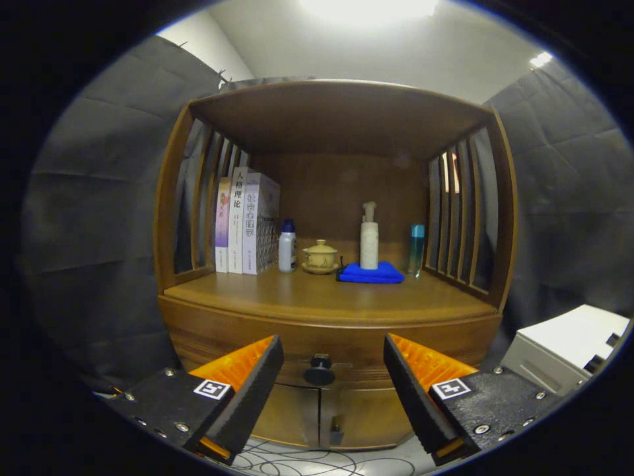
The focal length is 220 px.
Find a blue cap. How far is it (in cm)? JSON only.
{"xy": [288, 227], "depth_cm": 48.4}
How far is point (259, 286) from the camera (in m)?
0.372
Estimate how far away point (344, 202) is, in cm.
59.1
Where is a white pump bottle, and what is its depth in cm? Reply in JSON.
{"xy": [368, 239], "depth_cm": 51.1}
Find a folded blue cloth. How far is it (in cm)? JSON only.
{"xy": [371, 273], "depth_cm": 44.7}
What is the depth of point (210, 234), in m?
0.415
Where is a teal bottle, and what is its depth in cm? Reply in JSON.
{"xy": [417, 248], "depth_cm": 50.5}
